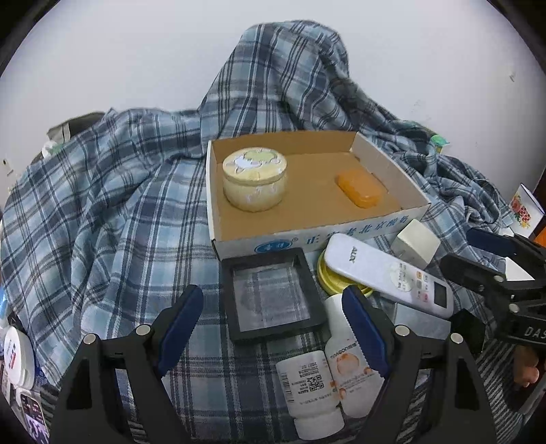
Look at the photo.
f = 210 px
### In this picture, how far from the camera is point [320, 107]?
Roughly 285 mm from the viewpoint.

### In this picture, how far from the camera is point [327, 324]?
Roughly 143 mm from the viewpoint.

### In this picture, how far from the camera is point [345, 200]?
Roughly 248 mm from the viewpoint.

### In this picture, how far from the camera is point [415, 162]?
Roughly 288 mm from the viewpoint.

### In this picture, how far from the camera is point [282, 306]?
Roughly 160 mm from the viewpoint.

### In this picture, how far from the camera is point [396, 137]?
Roughly 308 mm from the viewpoint.

